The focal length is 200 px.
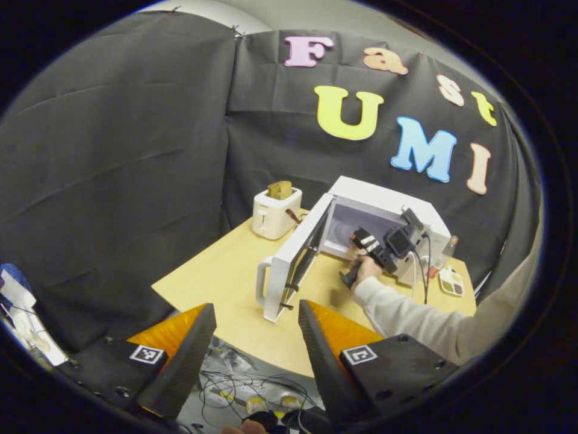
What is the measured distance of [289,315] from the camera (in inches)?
17.55

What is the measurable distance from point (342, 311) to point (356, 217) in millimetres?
340

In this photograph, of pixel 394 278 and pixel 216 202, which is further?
pixel 216 202

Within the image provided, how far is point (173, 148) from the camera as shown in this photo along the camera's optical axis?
2.283 feet

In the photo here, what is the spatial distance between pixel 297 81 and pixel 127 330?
1.80 meters

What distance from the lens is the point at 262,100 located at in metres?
0.86

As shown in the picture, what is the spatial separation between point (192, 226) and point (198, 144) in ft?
1.62

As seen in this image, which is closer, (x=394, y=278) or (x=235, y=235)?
(x=394, y=278)

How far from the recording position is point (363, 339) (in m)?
0.08

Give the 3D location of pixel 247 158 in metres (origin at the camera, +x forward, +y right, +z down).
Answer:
(1.037, -0.228, -0.385)

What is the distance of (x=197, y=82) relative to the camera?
0.64 metres

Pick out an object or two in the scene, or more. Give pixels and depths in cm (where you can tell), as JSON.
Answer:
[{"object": "table", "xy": [221, 283], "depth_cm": 51.2}, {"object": "pale sleeve", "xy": [414, 313]}, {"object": "white toaster", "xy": [274, 217], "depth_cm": 69.9}, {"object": "small dish", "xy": [451, 282]}, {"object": "microwave oven", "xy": [384, 202], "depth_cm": 60.6}]

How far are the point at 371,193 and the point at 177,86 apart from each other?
0.99 meters

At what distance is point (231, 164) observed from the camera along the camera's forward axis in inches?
42.37

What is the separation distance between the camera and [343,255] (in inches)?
26.60

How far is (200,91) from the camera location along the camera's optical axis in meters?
0.69

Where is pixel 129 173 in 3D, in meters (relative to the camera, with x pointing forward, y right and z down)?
(0.542, -0.615, -0.200)

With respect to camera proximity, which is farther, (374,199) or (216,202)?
(216,202)
